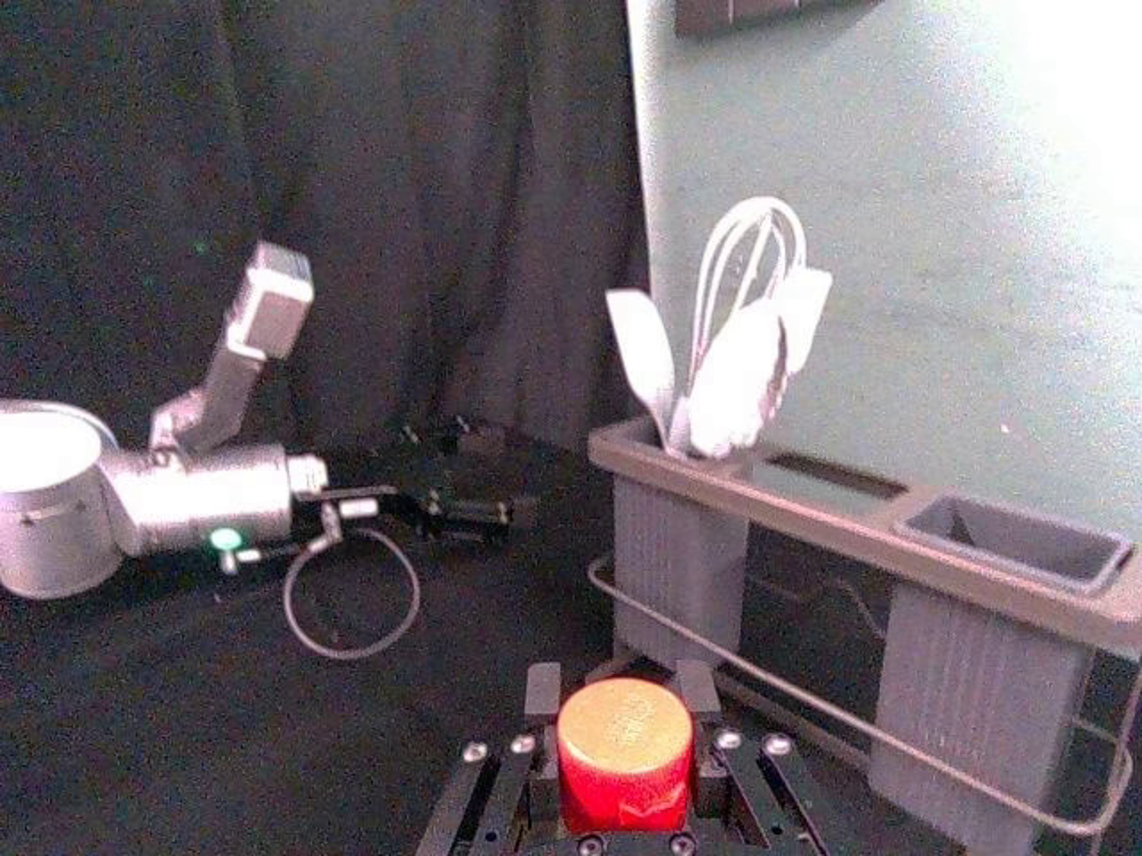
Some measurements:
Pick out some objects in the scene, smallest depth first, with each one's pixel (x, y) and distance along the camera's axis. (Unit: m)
1. gray utensil holder: [993, 696], 0.245 m
2. gray utensil holder: [684, 559], 0.344 m
3. white spatula: [637, 325], 0.369 m
4. black curtain: [457, 182], 0.891 m

